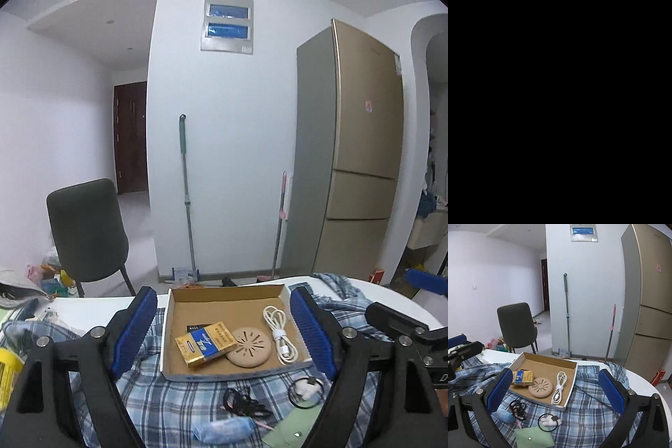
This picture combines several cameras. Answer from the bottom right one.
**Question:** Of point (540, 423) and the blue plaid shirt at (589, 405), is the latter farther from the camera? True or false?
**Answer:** true

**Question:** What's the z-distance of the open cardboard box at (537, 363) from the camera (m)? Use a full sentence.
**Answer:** From the viewpoint of this photo, the open cardboard box at (537, 363) is 0.430 m away.

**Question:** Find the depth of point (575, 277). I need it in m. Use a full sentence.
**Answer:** Seen from the camera, point (575, 277) lies at a depth of 1.116 m.

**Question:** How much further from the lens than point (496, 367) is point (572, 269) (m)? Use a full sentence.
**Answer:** Measured from the camera, point (572, 269) sits behind point (496, 367) by 0.717 m.

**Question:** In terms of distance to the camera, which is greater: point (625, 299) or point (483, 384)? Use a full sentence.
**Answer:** Of point (625, 299) and point (483, 384), the one farther from the camera is point (625, 299).

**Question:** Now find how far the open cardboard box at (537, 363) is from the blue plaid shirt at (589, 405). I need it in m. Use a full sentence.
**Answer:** Measured in 3D, the distance from the blue plaid shirt at (589, 405) to the open cardboard box at (537, 363) is 0.267 m.

